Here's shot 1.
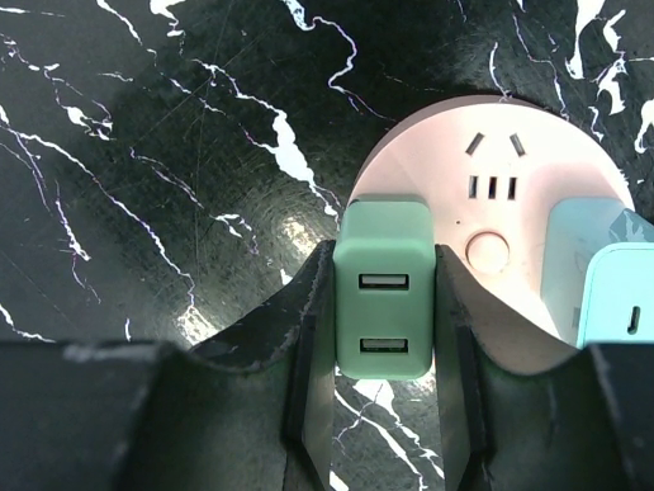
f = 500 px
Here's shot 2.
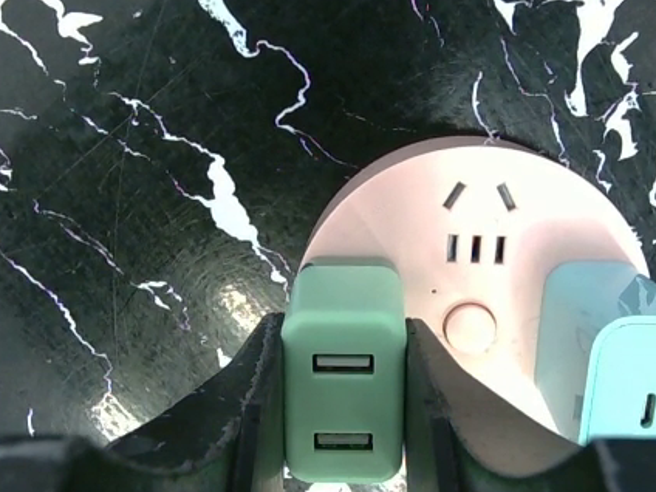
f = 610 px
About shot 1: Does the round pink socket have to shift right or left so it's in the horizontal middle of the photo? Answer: left
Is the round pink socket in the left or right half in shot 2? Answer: right
